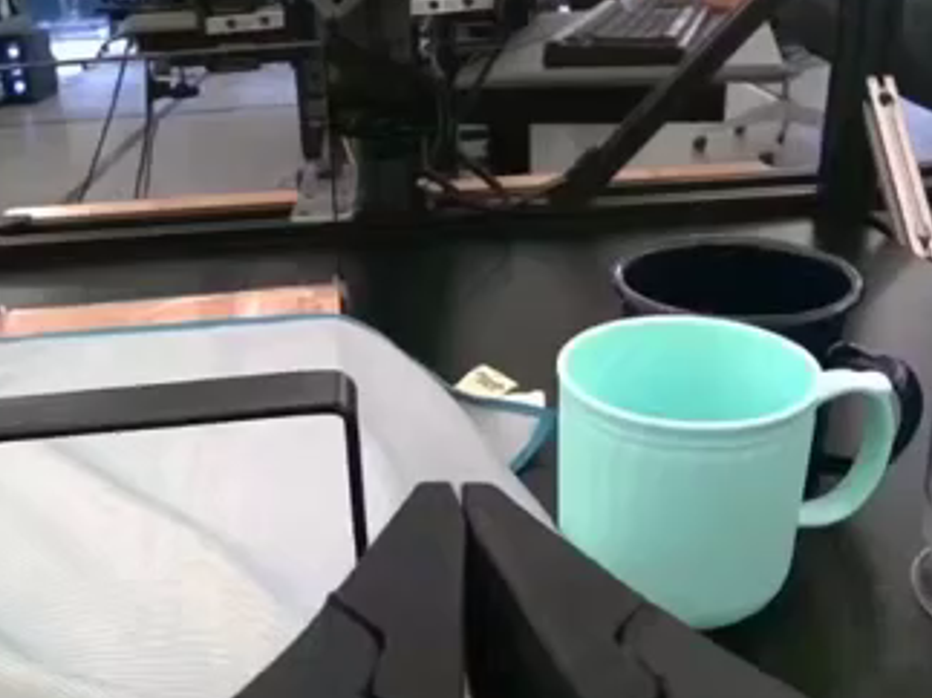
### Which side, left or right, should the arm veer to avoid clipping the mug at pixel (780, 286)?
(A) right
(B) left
B

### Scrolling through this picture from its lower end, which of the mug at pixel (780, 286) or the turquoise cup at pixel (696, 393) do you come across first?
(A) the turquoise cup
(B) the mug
A

